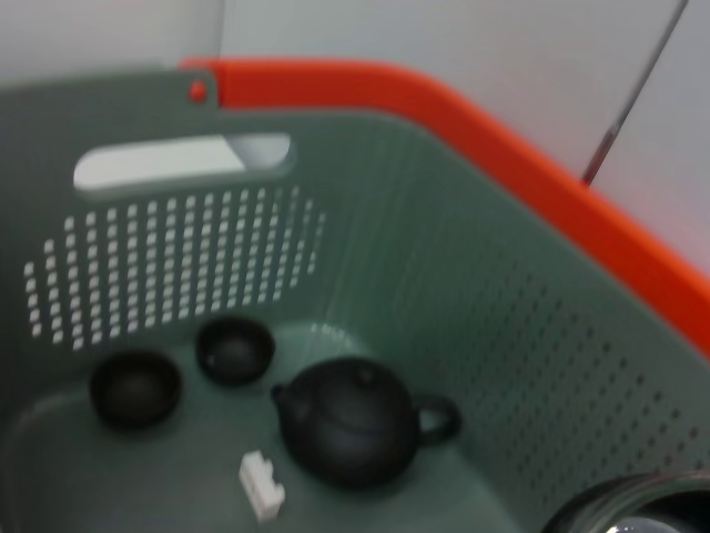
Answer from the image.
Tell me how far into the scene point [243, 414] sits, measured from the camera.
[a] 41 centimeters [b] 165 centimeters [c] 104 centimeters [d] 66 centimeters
a
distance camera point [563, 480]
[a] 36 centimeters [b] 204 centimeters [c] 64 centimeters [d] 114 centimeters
a
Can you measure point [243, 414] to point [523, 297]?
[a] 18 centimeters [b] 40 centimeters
a
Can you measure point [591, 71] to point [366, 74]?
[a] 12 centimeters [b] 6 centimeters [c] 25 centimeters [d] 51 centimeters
a
